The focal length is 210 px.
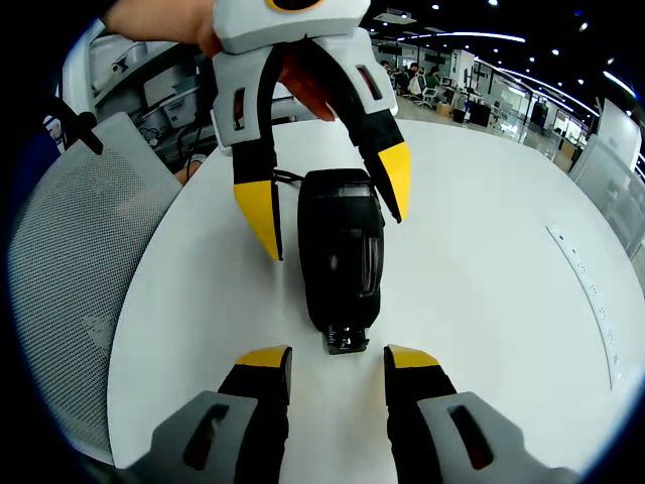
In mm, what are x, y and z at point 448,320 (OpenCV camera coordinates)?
(89, 54, 135)

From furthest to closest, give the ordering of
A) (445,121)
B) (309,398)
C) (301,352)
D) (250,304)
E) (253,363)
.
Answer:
(445,121)
(250,304)
(301,352)
(309,398)
(253,363)

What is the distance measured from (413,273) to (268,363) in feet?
0.424

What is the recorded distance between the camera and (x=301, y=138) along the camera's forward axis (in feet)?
1.250

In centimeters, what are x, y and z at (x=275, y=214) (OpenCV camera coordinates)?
(-3.0, -1.8, 11.5)

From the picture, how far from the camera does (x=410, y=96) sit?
12.175ft

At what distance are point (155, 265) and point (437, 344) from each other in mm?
282

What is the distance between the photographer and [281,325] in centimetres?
14.2

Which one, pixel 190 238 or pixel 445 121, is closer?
pixel 190 238

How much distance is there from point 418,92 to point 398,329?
509.8 cm

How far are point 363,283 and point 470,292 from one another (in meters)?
0.109

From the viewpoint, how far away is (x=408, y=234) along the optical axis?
19.5 centimetres

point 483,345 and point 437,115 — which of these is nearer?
point 483,345

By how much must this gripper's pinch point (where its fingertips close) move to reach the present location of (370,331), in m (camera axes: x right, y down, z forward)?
(0.024, -0.004, 0.011)

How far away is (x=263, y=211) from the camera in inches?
4.43

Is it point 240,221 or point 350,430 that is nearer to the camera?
point 350,430

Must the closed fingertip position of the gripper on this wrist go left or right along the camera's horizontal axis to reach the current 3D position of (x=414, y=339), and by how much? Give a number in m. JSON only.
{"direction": "right", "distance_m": 0.054}

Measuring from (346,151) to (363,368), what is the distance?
311 mm

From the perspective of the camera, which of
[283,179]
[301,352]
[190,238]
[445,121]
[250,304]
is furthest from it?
[445,121]

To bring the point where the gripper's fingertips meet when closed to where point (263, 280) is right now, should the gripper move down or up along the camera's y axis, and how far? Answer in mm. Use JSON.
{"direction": "up", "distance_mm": 34}

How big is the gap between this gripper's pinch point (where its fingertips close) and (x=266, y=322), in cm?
5.4

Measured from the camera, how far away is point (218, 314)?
14.8cm

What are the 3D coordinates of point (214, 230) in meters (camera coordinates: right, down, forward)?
(-0.129, -0.019, 0.214)

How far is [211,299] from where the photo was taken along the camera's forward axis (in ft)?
0.513

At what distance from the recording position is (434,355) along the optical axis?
12.0 centimetres

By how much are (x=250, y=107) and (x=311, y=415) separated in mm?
178

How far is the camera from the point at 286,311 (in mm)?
150
